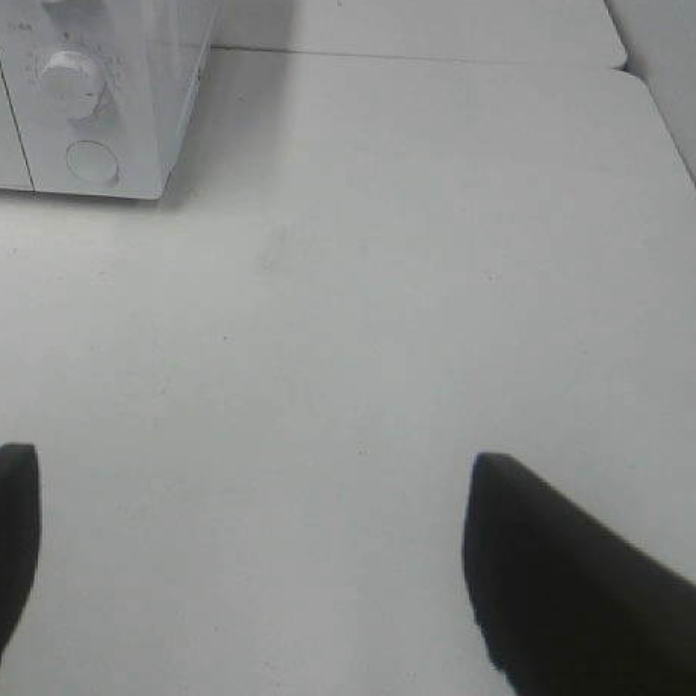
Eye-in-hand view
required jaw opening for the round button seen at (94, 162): 0.033 m.
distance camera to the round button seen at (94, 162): 0.514 m.
